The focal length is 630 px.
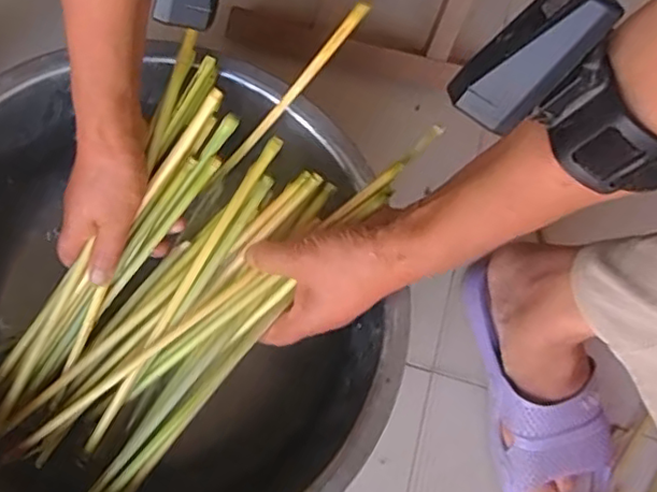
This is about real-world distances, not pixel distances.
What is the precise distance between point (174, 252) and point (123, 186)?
0.087m

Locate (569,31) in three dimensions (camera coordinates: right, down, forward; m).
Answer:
(0.096, -0.089, 0.286)

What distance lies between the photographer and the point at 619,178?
310mm

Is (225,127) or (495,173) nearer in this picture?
(495,173)

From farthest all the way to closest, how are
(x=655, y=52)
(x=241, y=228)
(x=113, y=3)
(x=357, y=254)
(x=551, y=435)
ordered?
(x=551, y=435) → (x=241, y=228) → (x=357, y=254) → (x=113, y=3) → (x=655, y=52)

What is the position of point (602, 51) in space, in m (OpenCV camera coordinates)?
(0.113, -0.083, 0.298)

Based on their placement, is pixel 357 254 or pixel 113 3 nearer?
pixel 113 3

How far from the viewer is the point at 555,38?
0.947ft

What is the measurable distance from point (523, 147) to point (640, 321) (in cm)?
18.5

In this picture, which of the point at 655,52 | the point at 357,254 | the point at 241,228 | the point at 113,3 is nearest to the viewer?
the point at 655,52

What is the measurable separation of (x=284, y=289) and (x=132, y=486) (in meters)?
0.183

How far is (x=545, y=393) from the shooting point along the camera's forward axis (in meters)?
0.566

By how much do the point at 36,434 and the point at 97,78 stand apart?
26.9 centimetres

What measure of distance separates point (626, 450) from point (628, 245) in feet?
0.820

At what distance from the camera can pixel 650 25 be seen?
29.4cm

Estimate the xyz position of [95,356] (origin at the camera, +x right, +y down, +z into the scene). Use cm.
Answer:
(-17.9, 8.5, 46.0)

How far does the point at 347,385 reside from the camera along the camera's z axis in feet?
1.601

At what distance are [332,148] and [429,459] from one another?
0.299 metres

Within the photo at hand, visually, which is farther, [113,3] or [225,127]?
[225,127]

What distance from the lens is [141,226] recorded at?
457 mm

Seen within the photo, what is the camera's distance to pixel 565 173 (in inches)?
12.52

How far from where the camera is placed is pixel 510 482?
58.6 centimetres

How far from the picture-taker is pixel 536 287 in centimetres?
55.7
